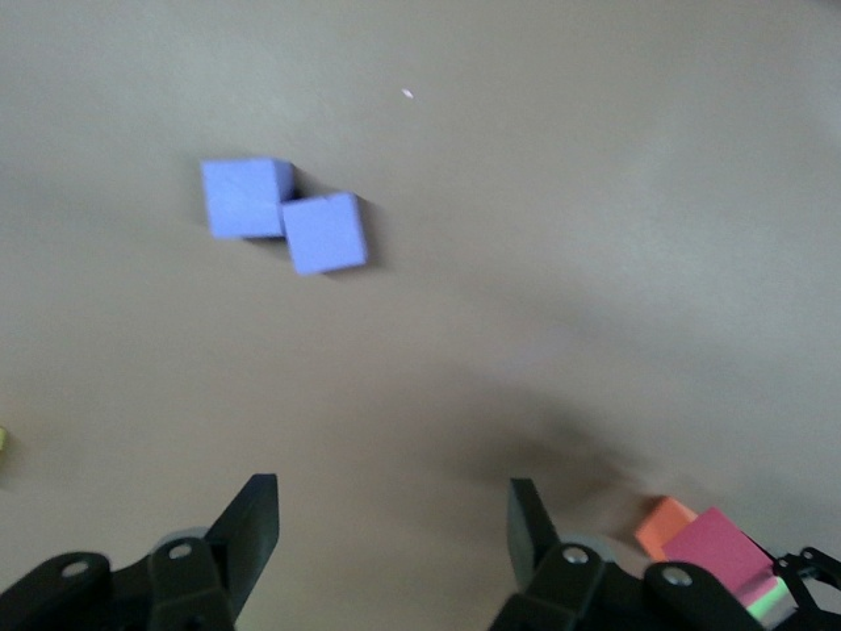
| in-plane offset from the gripper's centerline to the light blue block at (x=246, y=191) | 0.136 metres to the left / 0.146 metres up |
| the light blue block at (x=246, y=191) axial distance ahead of gripper | 0.266 metres |
